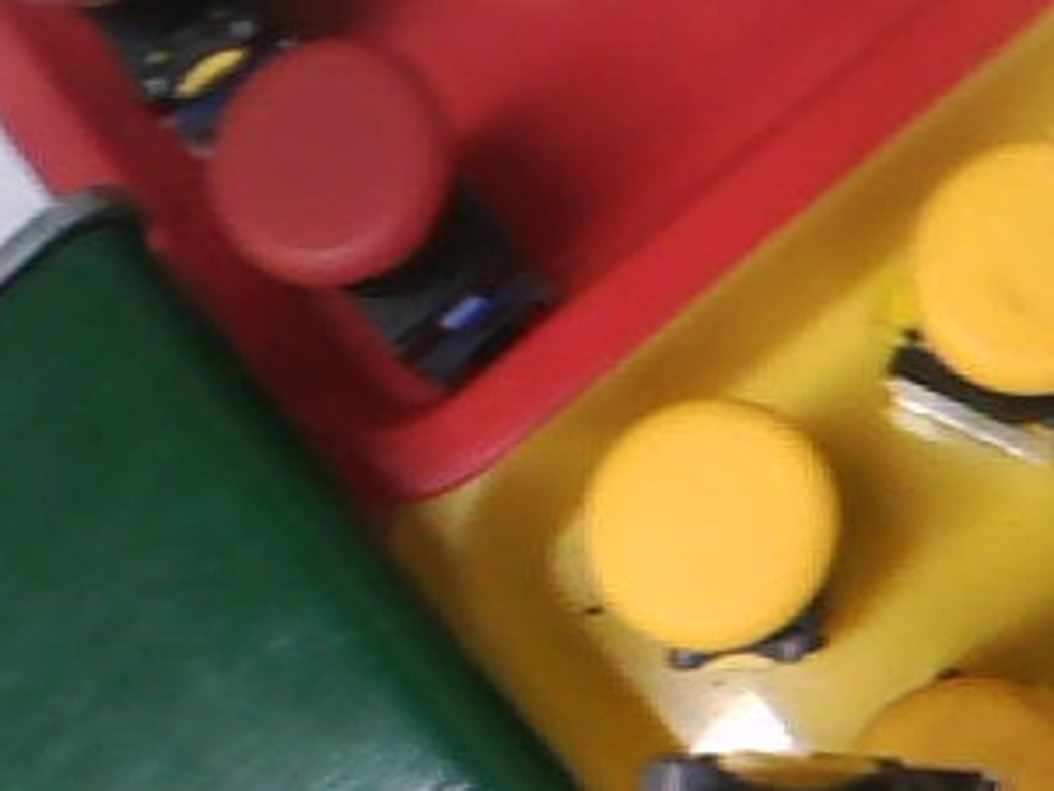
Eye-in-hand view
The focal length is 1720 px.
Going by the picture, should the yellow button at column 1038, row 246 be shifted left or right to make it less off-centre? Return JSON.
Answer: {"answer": "left"}
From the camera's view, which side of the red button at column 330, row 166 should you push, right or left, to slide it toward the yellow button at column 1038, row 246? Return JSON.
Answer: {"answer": "left"}
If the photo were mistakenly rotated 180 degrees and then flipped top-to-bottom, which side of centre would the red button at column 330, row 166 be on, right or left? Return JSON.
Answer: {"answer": "right"}
